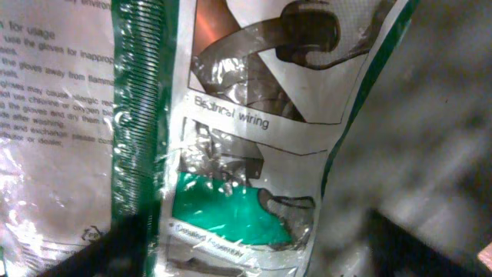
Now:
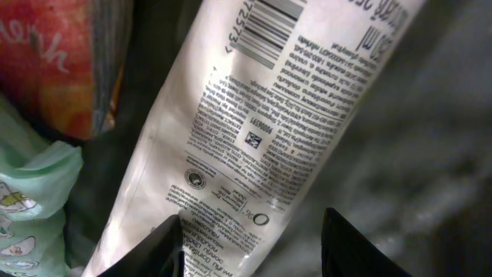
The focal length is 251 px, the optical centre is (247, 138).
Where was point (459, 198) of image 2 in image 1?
[415, 207]
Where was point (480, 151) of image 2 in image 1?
[422, 167]
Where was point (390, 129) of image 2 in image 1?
[348, 157]
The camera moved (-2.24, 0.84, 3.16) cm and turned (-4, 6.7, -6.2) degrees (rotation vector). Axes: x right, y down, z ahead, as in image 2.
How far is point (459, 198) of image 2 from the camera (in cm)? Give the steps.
In image 1: (415, 207)
Lens distortion: small
With the camera's turn undone = (415, 207) rotated by (4, -6.7, 6.2) degrees = (366, 199)
Parallax in x = 366 - 459 = -93 px
Pixels from centre = 366 - 247 = 119 px
Depth = (focal length × move right - pixels from centre × move ahead) / parallax = (251 × (-2.24) - 119 × 3.16) / (-93) = (-562.24 - 376.04) / (-93) = -938.28 / (-93) = 10.1 cm
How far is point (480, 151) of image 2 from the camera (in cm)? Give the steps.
In image 1: (422, 167)
Lens distortion: small
With the camera's turn undone = (422, 167) rotated by (4, -6.7, 6.2) degrees = (378, 164)
Parallax in x = 378 - 480 = -102 px
Pixels from centre = 378 - 247 = 131 px
Depth = (focal length × move right - pixels from centre × move ahead) / parallax = (251 × (-2.24) - 131 × 3.16) / (-102) = (-562.24 - 413.96) / (-102) = -976.2 / (-102) = 9.6 cm
